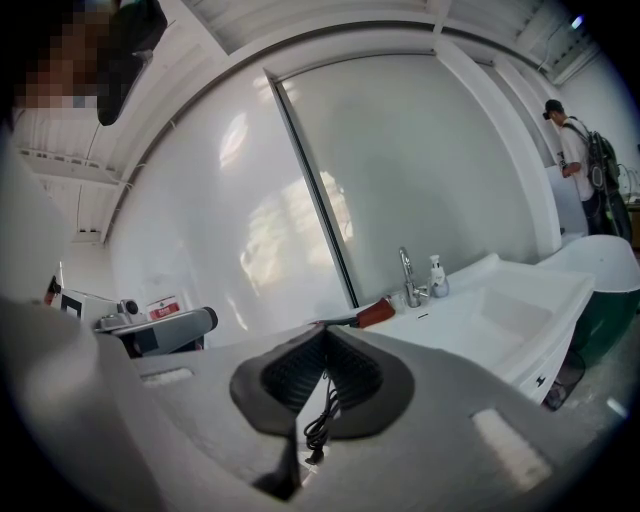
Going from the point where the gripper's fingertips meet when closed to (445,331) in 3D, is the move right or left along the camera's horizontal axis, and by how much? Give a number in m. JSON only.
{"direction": "right", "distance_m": 0.413}

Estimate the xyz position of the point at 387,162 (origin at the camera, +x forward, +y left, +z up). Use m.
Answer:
(0.719, -0.381, 0.502)

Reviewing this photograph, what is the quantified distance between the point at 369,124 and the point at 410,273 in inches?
35.17

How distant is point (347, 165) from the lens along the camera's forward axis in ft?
2.502

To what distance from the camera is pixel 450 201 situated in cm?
65.3

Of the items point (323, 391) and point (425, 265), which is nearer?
point (323, 391)

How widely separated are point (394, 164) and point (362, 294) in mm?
739

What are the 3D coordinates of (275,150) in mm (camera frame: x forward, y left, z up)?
(684, 229, 538)

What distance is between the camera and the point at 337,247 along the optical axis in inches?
30.95

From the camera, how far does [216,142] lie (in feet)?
2.567

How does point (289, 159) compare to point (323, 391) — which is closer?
point (323, 391)

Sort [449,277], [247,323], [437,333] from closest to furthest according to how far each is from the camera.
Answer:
[437,333] → [449,277] → [247,323]

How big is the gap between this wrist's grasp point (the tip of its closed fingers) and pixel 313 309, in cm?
60.2

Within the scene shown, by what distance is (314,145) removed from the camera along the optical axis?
797 millimetres

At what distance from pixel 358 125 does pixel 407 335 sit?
1.109 m

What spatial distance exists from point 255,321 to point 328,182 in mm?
867

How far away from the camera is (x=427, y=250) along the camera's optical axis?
69.0 centimetres

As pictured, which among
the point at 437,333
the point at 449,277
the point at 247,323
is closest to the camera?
the point at 437,333

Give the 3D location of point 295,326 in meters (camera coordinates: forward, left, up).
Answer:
(0.693, 0.116, -0.366)

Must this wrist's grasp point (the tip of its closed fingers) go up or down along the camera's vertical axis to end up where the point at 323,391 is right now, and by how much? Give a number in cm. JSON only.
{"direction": "down", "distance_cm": 42.2}

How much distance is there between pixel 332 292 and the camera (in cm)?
64.9

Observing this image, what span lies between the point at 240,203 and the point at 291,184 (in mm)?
307

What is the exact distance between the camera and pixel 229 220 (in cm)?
75.5

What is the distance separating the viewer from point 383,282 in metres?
0.740

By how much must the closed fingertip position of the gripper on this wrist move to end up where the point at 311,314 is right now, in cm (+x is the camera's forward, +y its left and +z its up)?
(56.7, 2.8, -23.8)

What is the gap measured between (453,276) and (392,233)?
0.384 m

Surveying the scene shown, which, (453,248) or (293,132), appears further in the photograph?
(293,132)
